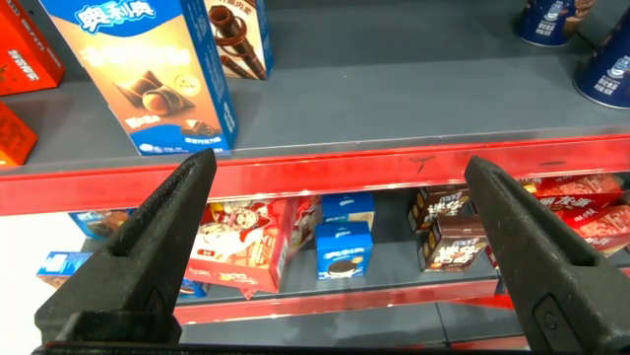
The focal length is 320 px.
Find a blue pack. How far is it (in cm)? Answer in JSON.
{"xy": [99, 223], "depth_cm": 63.9}
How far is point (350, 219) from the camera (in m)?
0.59
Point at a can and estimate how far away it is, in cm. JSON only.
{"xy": [549, 20], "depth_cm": 38.4}
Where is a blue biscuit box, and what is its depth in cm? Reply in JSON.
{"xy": [345, 238], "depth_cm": 56.3}
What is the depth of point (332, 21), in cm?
45.5
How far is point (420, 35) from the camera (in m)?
0.43
